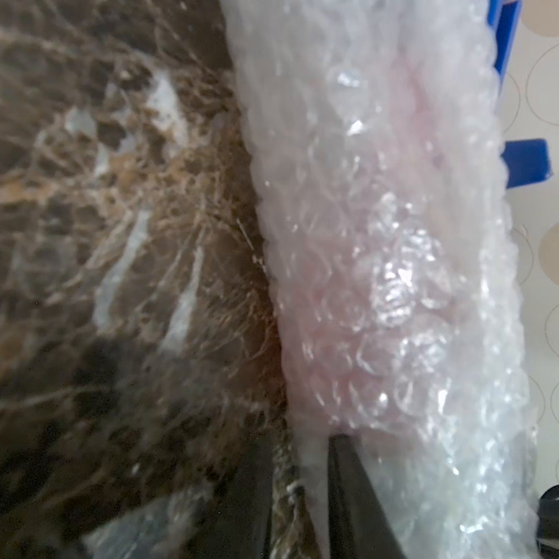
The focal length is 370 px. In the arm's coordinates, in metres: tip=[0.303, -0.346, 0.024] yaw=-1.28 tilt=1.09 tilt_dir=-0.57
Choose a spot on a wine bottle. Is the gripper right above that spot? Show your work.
Wine bottle: pixel (344, 328)
Spot straight below the gripper: (297, 455)
Error right in the image ≈ -0.004 m
Error up in the image ≈ 0.031 m
Image right, in the arm's axes = (cos(yaw), sin(yaw)) = (cos(-1.28), sin(-1.28)) = (0.287, -0.958)
Image up, in the arm's axes = (-sin(yaw), cos(yaw)) = (0.958, 0.287)
Move = error right * image right + error up * image up = -0.004 * (0.287, -0.958) + 0.031 * (0.958, 0.287) = (0.029, 0.013) m
Target = tip + move = (0.303, -0.346) + (0.029, 0.013) = (0.332, -0.333) m
Distance to move = sqrt(0.029^2 + 0.013^2) = 0.032 m
Lined up (within 0.02 m)? 0.032 >= 0.02, so no
